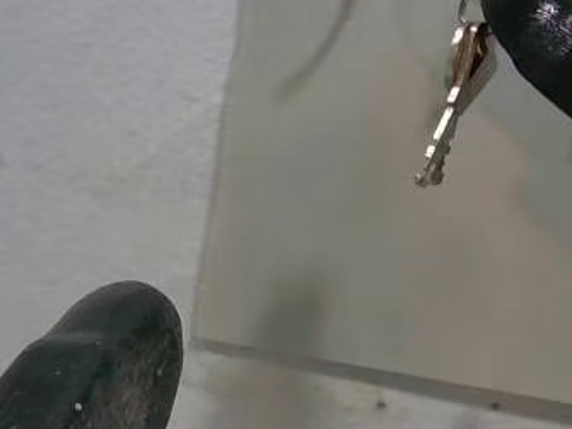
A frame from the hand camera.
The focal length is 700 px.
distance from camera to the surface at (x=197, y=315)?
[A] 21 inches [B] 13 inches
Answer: B
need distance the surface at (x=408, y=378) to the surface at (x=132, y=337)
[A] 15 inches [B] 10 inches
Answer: B
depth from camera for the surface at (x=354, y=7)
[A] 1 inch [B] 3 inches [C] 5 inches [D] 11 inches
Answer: D
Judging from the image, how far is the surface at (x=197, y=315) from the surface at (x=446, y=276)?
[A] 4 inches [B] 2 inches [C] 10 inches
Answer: A
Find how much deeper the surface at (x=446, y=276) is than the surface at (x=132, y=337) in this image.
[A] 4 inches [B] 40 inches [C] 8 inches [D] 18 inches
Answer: C
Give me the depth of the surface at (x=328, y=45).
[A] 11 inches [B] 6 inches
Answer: A
